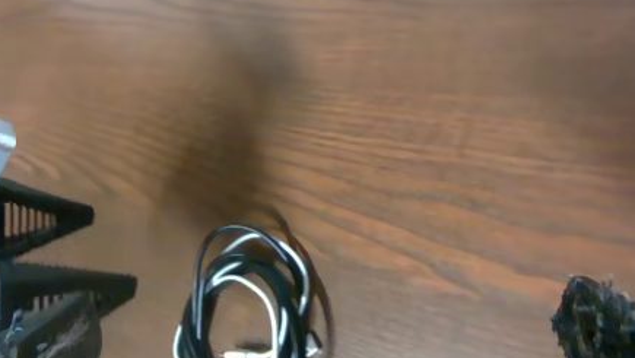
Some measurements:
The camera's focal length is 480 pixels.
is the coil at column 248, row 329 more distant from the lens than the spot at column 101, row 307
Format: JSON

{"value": true}

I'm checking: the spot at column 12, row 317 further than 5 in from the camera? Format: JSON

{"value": true}

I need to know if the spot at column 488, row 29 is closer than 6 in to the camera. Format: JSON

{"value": false}

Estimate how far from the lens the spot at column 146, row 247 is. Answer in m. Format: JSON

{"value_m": 0.419}

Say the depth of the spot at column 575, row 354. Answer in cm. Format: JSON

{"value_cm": 8.1}

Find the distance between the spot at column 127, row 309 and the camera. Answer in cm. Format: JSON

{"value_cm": 40.8}

